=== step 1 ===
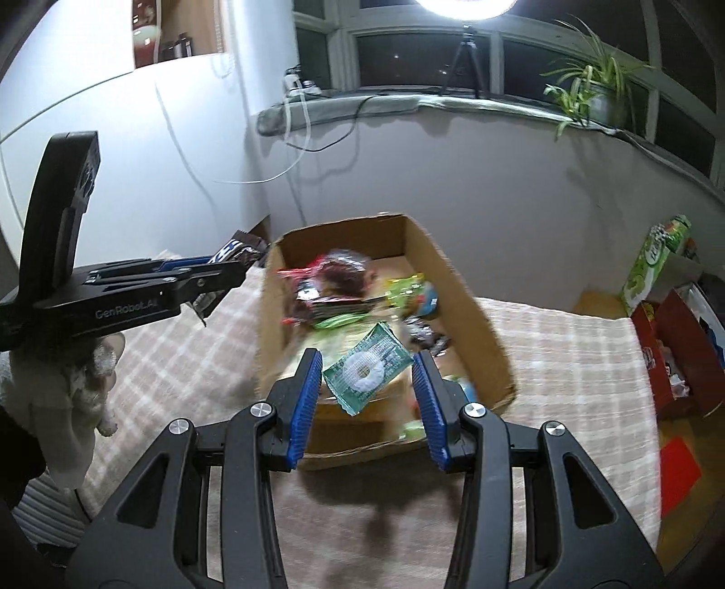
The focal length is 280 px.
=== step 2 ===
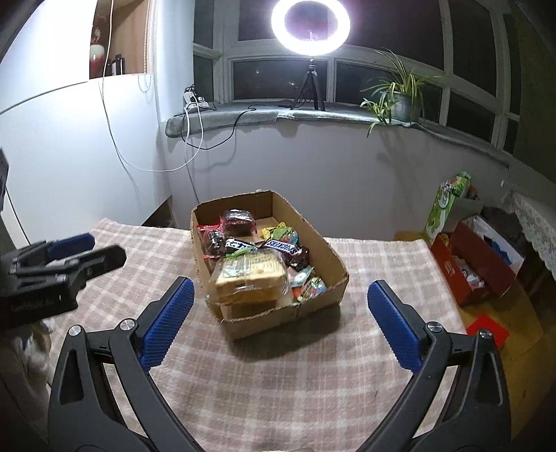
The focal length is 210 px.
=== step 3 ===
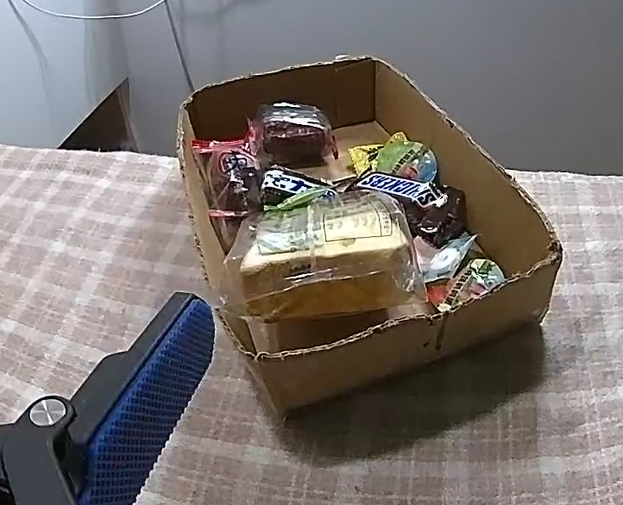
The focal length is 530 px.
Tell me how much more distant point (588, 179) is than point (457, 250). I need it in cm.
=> Something like 5.8 cm.
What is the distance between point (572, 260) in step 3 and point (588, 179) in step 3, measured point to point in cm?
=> My estimate is 9.3 cm.
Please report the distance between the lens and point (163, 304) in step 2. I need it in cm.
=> The depth is 8.0 cm.
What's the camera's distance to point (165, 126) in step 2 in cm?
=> It's 65.7 cm away.
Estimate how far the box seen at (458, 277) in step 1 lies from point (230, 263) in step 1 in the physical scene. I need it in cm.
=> Around 18.5 cm.
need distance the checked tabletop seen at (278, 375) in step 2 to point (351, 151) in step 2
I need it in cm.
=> Roughly 65.7 cm in a straight line.
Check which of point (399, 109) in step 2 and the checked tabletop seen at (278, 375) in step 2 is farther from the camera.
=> I think point (399, 109) in step 2.
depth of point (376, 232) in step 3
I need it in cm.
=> It's roughly 25.4 cm from the lens.
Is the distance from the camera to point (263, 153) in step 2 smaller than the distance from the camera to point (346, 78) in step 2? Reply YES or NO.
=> YES
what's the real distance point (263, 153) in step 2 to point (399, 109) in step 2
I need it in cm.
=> Estimated: 48.8 cm.
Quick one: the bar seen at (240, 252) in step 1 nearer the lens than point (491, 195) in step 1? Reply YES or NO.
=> YES
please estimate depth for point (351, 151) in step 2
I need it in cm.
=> Estimated at 65.6 cm.
